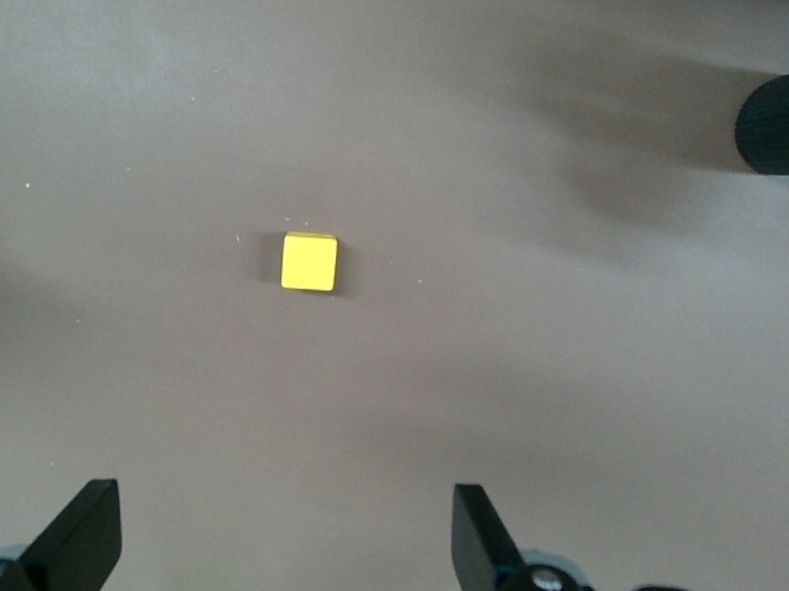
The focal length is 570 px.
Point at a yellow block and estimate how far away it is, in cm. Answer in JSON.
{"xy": [310, 264], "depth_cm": 53.7}
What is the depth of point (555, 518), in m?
0.644
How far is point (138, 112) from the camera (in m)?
0.556
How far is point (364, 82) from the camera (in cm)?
55.0
